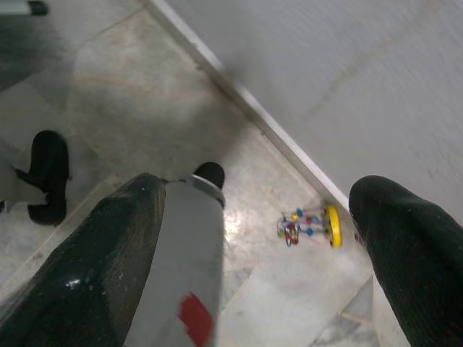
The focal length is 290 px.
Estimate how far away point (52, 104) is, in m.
0.632
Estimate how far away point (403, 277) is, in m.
0.073
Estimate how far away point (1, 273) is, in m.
0.617
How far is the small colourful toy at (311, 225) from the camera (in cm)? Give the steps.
True size ≈ 13.7 cm
Edge pixels: (277, 225), (341, 225)
Size in the image = 341 − 277 = 64 px
Distance = focal length × true size ÷ size in the image = 290 × 13.7 ÷ 64 = 62.1 cm
